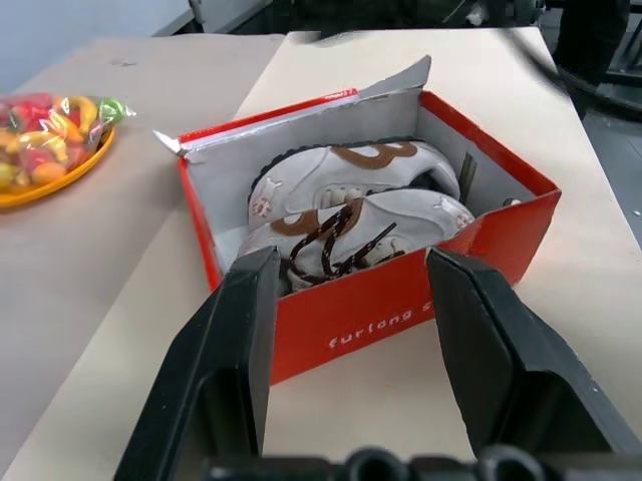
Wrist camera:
**If I'm looking through this camera, how far away is the spot at (597, 163), in m? Number only.**
0.370

**How far is the spot at (265, 148) from the spot at (242, 179), in m? Number only.**
0.031

**what is distance of the spot at (119, 192) to the camera
[m] Number only.**
0.394

**Guess how far the spot at (80, 356) is from the lens. [m] Number only.**
0.267

**depth from camera for the spot at (72, 199)
[m] Number only.**
0.392

**Distance of the spot at (242, 179) from the lens, in m? Number only.**
0.317

